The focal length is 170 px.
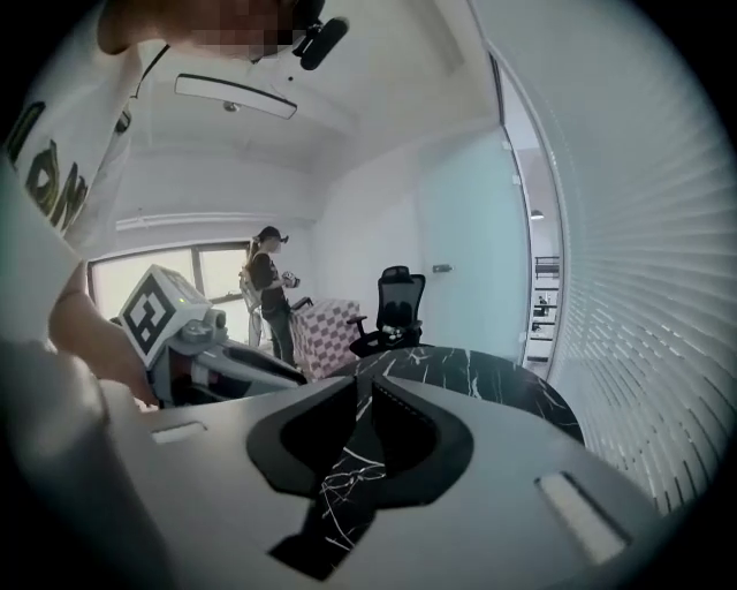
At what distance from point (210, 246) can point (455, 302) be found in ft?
11.458

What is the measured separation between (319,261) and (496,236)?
8.387 ft

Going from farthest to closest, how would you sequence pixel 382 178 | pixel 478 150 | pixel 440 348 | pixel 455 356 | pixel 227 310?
pixel 227 310, pixel 382 178, pixel 478 150, pixel 440 348, pixel 455 356

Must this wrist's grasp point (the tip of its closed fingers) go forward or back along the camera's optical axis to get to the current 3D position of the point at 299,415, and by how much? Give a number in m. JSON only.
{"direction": "back", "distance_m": 0.048}

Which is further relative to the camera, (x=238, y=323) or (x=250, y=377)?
(x=238, y=323)

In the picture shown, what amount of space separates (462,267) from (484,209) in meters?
0.615

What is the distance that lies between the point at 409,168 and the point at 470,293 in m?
1.546

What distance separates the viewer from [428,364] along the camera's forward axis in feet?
2.029

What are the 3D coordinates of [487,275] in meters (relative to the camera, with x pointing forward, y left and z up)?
(1.469, -1.150, 0.164)

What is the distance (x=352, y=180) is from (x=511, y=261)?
7.264ft

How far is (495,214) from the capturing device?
1.320m

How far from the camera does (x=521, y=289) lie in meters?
1.303

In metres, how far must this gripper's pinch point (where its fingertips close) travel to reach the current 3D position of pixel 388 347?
1.424

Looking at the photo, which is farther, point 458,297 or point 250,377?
point 458,297

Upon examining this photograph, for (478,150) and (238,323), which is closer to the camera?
(478,150)

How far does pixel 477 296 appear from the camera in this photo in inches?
61.31

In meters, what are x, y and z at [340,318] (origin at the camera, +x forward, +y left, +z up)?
(1.723, 0.285, -0.260)

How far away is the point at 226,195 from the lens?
1821 millimetres

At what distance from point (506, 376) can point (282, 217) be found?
10.038 feet

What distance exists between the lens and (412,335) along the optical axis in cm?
142.6

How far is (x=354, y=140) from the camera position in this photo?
205.0 centimetres

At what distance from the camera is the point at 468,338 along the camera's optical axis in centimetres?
167.3

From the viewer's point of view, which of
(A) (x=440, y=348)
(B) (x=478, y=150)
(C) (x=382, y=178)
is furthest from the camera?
(C) (x=382, y=178)

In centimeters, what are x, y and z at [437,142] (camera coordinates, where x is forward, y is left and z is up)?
(145.7, -75.0, 164.7)

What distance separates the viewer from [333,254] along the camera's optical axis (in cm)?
265.6

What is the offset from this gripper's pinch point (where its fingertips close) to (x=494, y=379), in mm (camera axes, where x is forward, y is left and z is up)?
(342, -413, -226)

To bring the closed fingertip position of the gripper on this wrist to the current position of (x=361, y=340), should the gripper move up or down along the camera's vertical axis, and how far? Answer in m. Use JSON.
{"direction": "down", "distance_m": 0.405}
